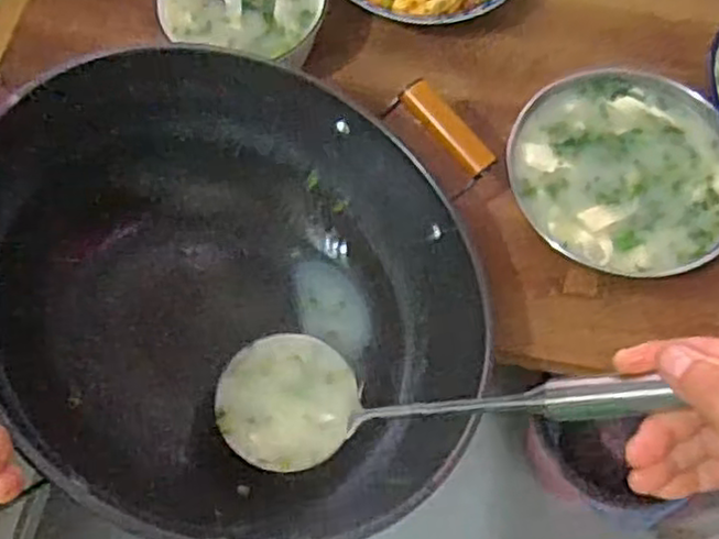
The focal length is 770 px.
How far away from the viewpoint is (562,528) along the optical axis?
1.126 m

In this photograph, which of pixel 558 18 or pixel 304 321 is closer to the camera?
pixel 304 321

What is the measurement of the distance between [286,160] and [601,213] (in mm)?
249

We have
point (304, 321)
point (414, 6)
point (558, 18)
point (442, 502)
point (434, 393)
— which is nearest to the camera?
point (434, 393)

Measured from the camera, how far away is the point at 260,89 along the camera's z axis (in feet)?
1.929

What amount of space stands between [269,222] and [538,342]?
23.7cm

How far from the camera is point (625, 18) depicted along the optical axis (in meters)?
0.756

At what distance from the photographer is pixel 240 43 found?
0.644 meters

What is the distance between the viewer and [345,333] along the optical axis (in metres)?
0.620

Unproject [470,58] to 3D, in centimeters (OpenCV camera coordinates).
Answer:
(10.6, -20.3, 72.6)

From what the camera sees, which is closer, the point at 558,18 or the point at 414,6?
the point at 414,6

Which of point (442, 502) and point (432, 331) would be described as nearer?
point (432, 331)

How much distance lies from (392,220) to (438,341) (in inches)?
4.05

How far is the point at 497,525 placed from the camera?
118.0 centimetres

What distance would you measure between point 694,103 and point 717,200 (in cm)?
8.6

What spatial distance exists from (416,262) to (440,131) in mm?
104

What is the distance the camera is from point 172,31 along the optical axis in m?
0.648

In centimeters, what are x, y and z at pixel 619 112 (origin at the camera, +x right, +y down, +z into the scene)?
(21.3, -12.9, 62.6)

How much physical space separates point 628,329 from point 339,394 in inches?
10.02

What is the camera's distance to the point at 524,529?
3.794 feet

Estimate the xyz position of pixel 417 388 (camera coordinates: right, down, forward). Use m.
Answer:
(0.042, 0.086, 0.563)

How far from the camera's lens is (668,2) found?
0.744 meters

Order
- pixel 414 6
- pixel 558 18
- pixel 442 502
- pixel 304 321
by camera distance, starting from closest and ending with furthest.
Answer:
1. pixel 304 321
2. pixel 414 6
3. pixel 558 18
4. pixel 442 502
